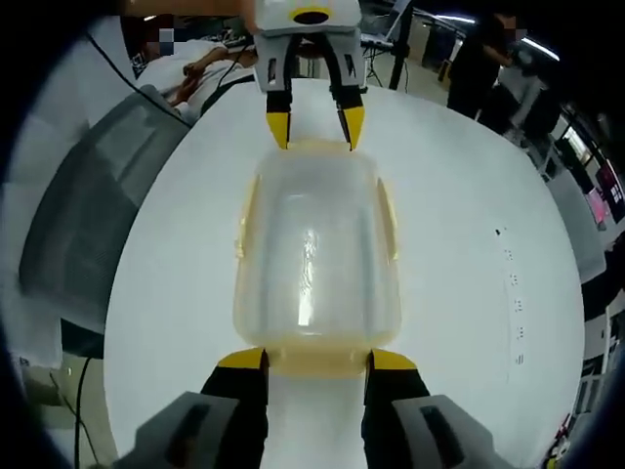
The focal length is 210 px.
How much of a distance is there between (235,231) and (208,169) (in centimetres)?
13.4

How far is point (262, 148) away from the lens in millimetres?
293

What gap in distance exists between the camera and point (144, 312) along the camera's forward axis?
17.9 centimetres

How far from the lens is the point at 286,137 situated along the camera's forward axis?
0.17 m

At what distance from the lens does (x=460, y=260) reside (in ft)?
0.71

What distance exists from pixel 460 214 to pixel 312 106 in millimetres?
352

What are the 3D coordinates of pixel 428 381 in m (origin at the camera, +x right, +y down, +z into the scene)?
(0.120, 0.139, 0.158)

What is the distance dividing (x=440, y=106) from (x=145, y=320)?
0.85 m

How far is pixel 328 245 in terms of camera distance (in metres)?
0.21

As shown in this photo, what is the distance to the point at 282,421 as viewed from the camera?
14.3cm

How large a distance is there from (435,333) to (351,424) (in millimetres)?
128

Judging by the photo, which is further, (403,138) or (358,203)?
(403,138)

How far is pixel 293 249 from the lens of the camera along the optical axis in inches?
8.04

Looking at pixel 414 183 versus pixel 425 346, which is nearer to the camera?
pixel 425 346

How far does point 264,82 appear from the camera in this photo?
13.4cm

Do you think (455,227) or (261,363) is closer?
(261,363)

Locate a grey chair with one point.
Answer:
(98,215)

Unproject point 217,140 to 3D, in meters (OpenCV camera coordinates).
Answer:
(-0.175, -0.199, 0.309)
